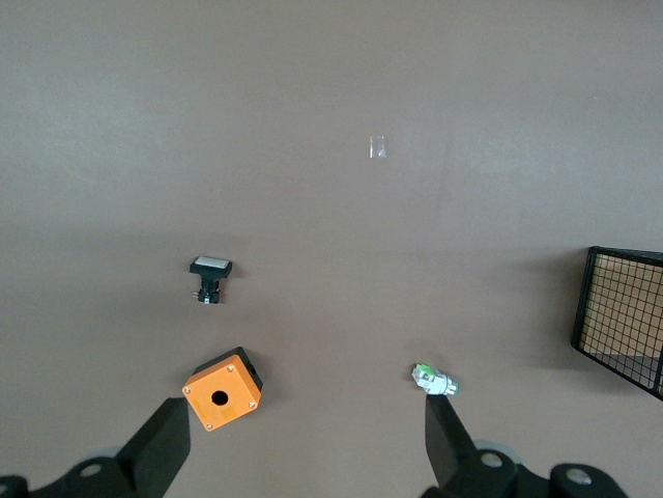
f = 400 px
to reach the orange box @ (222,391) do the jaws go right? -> no
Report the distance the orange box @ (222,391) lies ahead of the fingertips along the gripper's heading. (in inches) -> Estimated 14.2in.
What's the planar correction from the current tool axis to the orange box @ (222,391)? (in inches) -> Move the gripper 5.6in left and 6.1in down.
